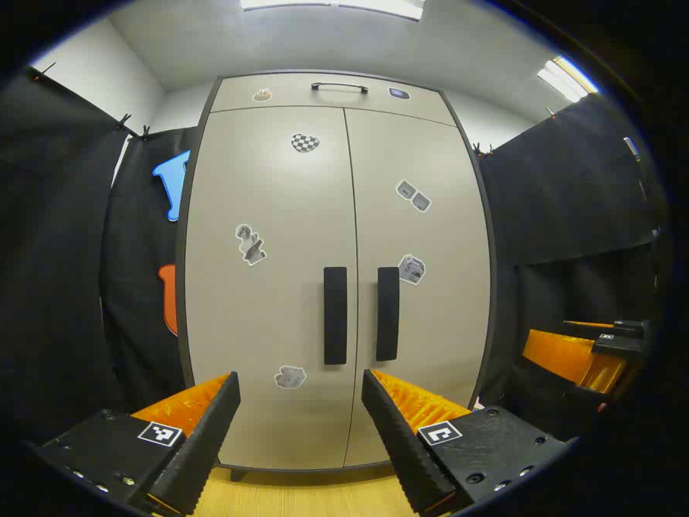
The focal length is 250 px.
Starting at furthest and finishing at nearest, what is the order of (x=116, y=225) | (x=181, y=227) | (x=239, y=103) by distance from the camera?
(x=116, y=225) > (x=239, y=103) > (x=181, y=227)

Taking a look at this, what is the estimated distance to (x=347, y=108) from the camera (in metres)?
0.365

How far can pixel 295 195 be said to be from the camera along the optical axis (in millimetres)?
329

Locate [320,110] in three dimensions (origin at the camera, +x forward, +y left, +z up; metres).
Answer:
(0.355, 0.030, 0.293)

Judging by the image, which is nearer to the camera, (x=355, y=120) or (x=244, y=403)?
(x=244, y=403)

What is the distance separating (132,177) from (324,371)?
0.988m

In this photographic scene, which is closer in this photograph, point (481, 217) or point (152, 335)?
point (481, 217)

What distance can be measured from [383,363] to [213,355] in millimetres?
250

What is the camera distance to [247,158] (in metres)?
0.320

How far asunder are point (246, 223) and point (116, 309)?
71.6 centimetres

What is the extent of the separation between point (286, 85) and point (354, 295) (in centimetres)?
44.9

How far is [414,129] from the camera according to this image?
0.382m

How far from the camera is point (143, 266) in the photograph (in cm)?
62.2

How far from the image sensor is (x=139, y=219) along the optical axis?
632 millimetres

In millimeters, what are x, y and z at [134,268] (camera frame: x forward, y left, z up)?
(602, 699, -31)

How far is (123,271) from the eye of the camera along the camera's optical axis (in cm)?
57.8

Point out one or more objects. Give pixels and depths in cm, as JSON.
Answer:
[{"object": "slim handle", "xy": [340, 87], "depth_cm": 37.0}, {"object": "tall beige shoe cabinet", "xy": [278, 218], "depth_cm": 32.1}]

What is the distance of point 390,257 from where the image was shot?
34.7 cm
